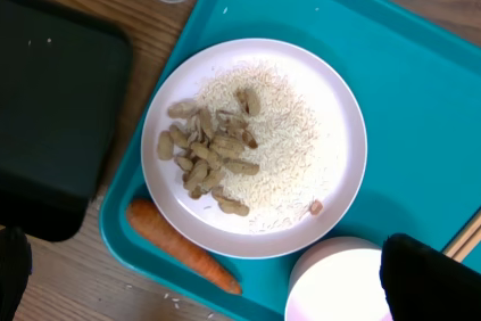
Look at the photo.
Input: If the gripper and the carrot were listed in the camera's left-to-right order, would the carrot come last?
(a) no (b) yes
Output: a
Input: Of two statements, 'the teal tray at [459, 112] is left of the centre' and 'the teal tray at [459, 112] is right of the centre', which is true, the first or the second?
(a) the first (b) the second
Output: b
Input: Which direction, left or right, would you tug the carrot to get it farther from the middle of the image?
(a) right (b) left
Output: b
